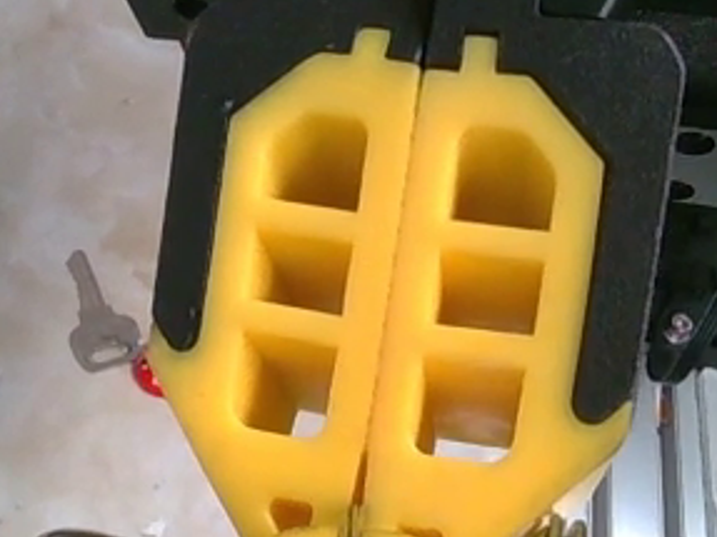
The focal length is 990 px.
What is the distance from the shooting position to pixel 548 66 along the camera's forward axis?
0.099 meters

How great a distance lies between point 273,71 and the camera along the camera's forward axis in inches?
4.13

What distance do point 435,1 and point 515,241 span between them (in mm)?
27

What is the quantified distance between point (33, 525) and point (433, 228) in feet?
0.869

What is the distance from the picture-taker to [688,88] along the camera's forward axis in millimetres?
133

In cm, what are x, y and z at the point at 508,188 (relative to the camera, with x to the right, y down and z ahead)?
(1.6, -0.9, 10.6)

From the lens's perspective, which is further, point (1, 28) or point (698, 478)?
point (1, 28)

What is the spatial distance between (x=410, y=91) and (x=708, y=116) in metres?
0.055

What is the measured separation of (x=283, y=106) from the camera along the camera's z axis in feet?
0.342

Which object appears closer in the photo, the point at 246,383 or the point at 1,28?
the point at 246,383

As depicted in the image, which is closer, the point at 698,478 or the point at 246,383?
the point at 246,383

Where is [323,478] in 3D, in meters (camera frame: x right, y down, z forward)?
(-0.004, 0.021, 0.100)

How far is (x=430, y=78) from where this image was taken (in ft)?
0.332

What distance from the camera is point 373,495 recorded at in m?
0.098

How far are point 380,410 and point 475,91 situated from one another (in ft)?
0.111

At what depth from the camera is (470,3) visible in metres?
0.101

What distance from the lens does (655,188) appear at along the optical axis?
0.316 feet

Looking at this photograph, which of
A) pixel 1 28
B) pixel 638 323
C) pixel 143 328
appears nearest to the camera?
pixel 638 323

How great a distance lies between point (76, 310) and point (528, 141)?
29.9 centimetres

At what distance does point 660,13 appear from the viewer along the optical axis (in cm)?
12.1

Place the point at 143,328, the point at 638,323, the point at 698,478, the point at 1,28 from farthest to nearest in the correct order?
the point at 1,28
the point at 698,478
the point at 143,328
the point at 638,323

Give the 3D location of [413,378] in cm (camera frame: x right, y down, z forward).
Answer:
(0.5, 1.1, 9.9)
